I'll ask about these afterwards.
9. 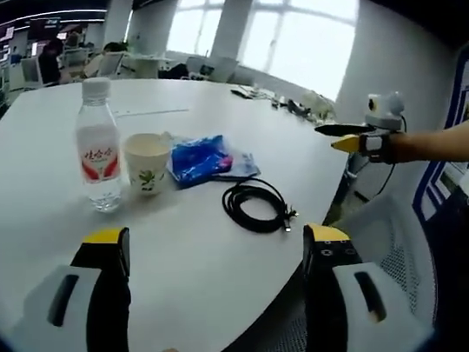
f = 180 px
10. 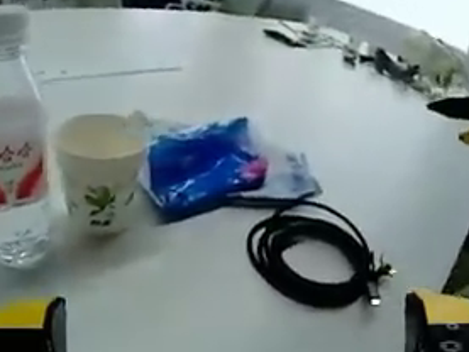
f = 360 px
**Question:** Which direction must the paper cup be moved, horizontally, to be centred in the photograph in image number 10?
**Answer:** Right

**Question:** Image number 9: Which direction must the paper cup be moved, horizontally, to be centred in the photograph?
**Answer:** Right

